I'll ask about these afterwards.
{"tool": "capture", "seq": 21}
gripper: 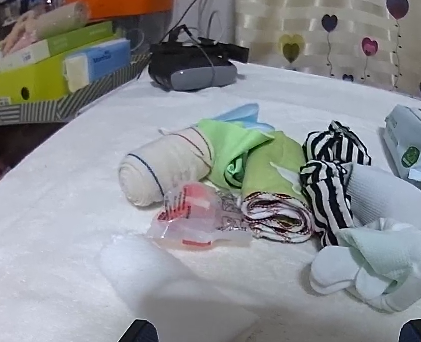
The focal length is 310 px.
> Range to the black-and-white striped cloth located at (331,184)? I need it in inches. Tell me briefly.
Maybe 7.4 inches.
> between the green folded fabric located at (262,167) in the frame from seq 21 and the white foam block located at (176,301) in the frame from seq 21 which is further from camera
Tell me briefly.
The green folded fabric, it's more distant.
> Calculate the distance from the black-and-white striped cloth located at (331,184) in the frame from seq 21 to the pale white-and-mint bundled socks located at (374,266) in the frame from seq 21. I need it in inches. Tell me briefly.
Estimated: 2.3 inches.
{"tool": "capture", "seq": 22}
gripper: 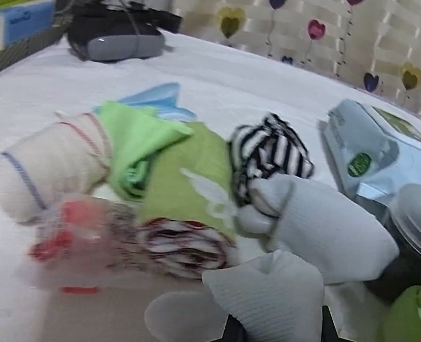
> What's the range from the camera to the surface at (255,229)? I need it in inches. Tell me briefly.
Close to 7.2 inches.
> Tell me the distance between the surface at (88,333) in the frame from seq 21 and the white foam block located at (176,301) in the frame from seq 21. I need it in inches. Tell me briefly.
I'd say 2.4 inches.
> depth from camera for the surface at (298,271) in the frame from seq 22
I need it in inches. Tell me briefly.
4.2 inches, roughly.
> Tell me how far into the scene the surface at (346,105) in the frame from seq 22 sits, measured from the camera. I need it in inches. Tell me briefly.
Estimated at 11.9 inches.
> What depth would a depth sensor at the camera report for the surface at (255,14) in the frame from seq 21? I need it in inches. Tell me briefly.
That's 25.9 inches.
